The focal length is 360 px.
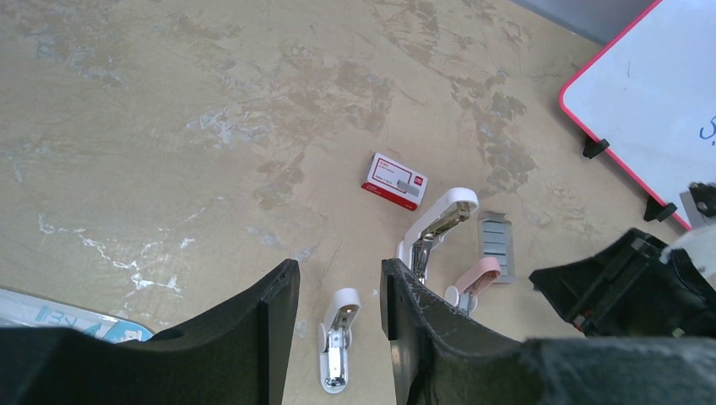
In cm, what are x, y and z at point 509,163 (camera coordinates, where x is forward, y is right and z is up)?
(48.7, 19.7, 5.7)

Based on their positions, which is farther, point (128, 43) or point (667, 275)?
point (128, 43)

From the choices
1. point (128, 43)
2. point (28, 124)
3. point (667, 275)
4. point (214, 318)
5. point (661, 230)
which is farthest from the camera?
point (661, 230)

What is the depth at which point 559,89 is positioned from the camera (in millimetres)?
554

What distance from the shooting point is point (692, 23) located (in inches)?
17.17

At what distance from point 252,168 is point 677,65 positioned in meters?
0.54

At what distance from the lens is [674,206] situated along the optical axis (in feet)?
1.74

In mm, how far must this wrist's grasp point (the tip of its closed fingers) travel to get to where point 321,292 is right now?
228

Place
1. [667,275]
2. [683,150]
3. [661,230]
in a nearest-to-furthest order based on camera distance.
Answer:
[667,275]
[683,150]
[661,230]

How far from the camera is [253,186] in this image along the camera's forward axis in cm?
36.5

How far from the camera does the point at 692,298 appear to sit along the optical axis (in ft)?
0.86

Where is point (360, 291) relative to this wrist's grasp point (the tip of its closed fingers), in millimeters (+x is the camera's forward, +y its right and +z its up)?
(231, 5, -65)

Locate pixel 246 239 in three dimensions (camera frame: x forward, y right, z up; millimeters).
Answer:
(351, -113, -32)

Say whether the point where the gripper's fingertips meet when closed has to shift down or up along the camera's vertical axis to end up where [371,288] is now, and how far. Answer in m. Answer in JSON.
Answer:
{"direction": "down", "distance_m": 0.062}

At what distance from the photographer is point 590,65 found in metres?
0.48

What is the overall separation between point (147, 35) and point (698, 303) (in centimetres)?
52.9

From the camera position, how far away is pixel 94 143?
1.061ft

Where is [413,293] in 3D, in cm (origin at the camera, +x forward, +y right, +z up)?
(10.4, 1.4, -2.5)

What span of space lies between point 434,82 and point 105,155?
14.86 inches

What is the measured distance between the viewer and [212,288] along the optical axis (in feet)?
1.09

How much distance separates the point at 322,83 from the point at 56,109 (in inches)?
9.93

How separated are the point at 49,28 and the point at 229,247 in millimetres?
261

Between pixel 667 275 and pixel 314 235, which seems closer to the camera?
pixel 667 275

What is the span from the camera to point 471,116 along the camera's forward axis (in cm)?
48.2

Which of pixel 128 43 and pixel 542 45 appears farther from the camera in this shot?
pixel 542 45

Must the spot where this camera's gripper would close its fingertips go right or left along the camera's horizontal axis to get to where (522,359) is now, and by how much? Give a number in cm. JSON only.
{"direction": "right", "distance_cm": 2.4}

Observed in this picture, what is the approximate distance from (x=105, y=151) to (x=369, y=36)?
1.046 feet
